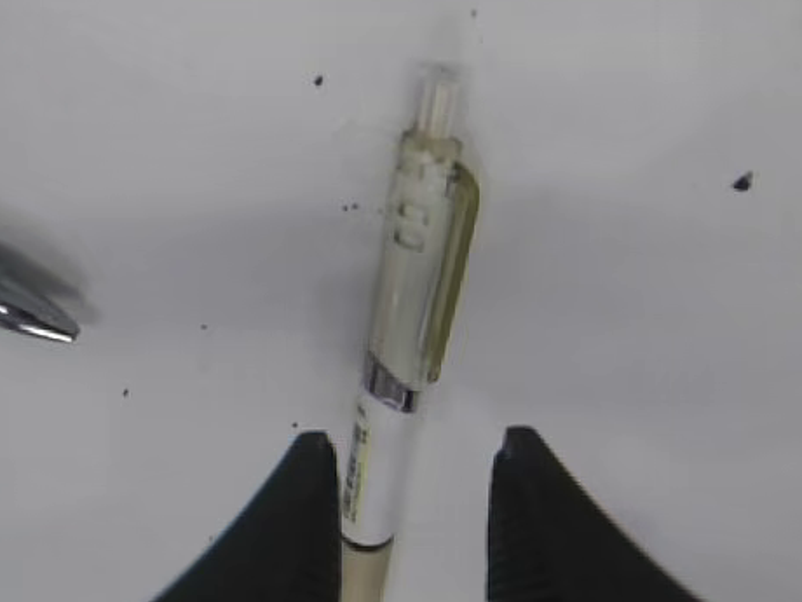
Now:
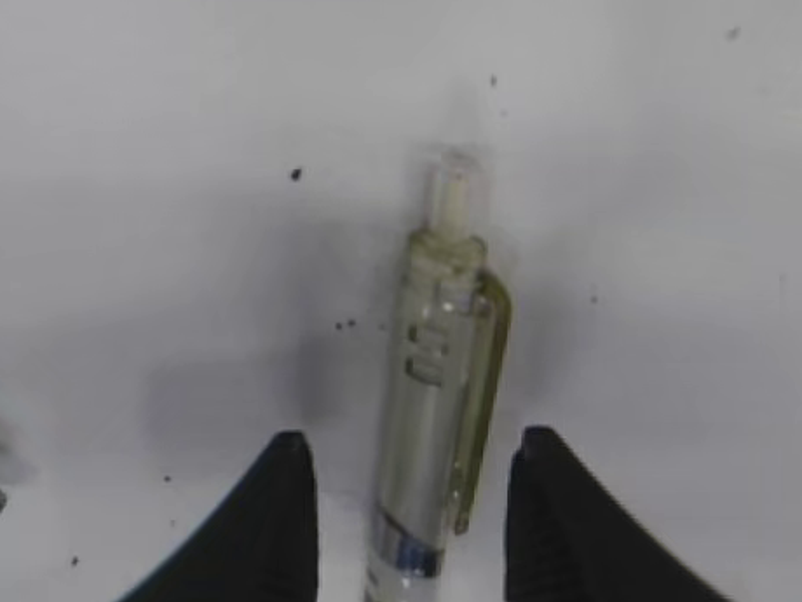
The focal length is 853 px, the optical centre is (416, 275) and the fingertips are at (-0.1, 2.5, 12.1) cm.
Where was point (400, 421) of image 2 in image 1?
[388, 281]
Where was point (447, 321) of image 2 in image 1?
[428, 200]
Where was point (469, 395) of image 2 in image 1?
[444, 265]
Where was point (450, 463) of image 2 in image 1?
[426, 317]
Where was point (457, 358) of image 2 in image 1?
[436, 230]
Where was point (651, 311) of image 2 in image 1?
[590, 206]
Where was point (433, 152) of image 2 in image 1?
[423, 67]
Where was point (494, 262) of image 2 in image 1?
[467, 157]
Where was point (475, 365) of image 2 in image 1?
[449, 240]
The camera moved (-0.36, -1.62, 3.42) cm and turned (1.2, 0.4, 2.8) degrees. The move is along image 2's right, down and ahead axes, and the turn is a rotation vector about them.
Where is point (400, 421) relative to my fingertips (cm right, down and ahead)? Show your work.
Same point in image 1: (388, 281)
Lens distortion: small
With the camera's turn undone = (388, 281) rotated by (-1.2, -0.4, -2.8) degrees = (383, 300)
Disparity in y = 300 - 421 = -121 px
Pixels from centre = 300 - 275 = 25 px
Depth = (focal length · move down - pixels from centre · move ahead) / disparity = (853 · (-1.62) - 25 · 3.42) / (-121) = (-1381.86 - 85.5) / (-121) = -1467.36 / (-121) = 12.1 cm
Right of the camera = (x - centre x) · depth / focal length = (400 - 416) · 12.1 / 853 = -0.2 cm
Down from the camera = (y - centre y) · depth / focal length = (421 - 275) · 12.1 / 853 = 2.1 cm
From the fingertips = (right, down, depth) - fingertips = (-0.2, 2.1, 12.1) - (-0.1, 2.5, 12.1) = (-0.1, -0.4, 0.0) cm
If I closed now, would that point be between the fingertips? yes
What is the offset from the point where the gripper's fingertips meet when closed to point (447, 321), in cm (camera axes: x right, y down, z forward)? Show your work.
Same point in image 1: (428, 200)
Lens distortion: small
With the camera's turn undone = (428, 200) rotated by (-1.2, -0.4, -2.8) degrees = (419, 218)
Disparity in y = 218 - 321 = -103 px
Pixels from centre = 218 - 275 = -57 px
Depth = (focal length · move down - pixels from centre · move ahead) / disparity = (853 · (-1.62) - (-57) · 3.42) / (-103) = (-1381.86 - (-194.94)) / (-103) = -1186.92 / (-103) = 11.5 cm
Right of the camera = (x - centre x) · depth / focal length = (447 - 416) · 11.5 / 853 = 0.4 cm
Down from the camera = (y - centre y) · depth / focal length = (321 - 275) · 11.5 / 853 = 0.6 cm
From the fingertips = (right, down, depth) - fingertips = (0.4, 0.6, 11.5) - (-0.1, 2.5, 12.1) = (0.5, -1.9, -0.6) cm
If I closed now, would that point be between the fingertips? no
